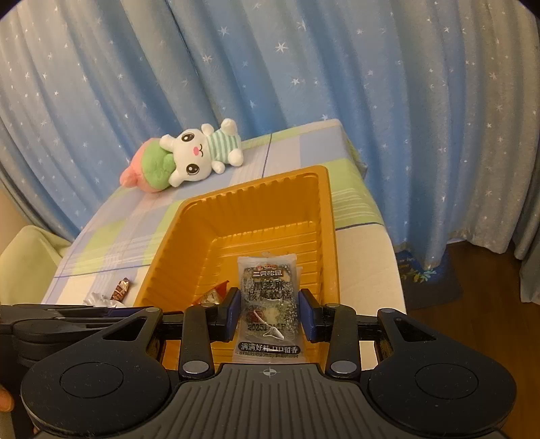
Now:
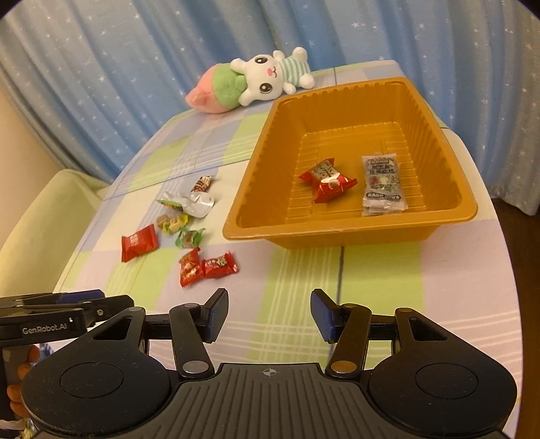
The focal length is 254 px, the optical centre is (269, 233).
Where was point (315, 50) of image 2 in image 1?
[256, 111]
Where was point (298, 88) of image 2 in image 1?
[226, 167]
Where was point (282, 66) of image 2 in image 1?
[209, 142]
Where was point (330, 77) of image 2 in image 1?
[263, 148]
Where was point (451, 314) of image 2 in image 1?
out of view
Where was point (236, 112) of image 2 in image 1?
[167, 193]
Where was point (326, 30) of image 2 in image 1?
[266, 90]
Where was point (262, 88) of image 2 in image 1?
[189, 169]
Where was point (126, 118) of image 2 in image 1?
[80, 182]
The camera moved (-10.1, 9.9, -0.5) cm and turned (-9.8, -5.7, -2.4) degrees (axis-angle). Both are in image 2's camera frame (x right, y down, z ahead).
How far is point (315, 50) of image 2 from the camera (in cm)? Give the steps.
Match in image 1: (256, 111)
Lens distortion: too large to triangulate
Depth by eye ≈ 64.3 cm
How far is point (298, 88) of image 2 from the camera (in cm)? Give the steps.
Match in image 1: (226, 167)
Lens distortion: too large to triangulate
Depth by eye ≈ 53.9 cm
